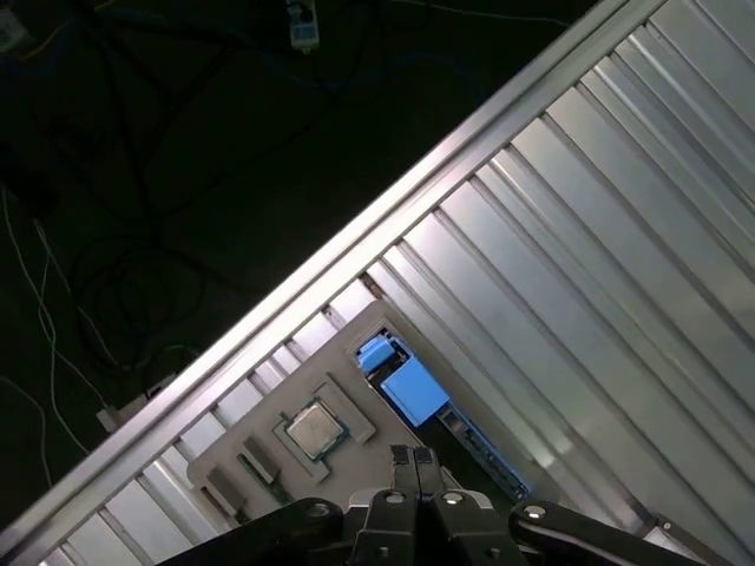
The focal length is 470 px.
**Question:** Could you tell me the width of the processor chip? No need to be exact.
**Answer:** That'd be about 35 mm.

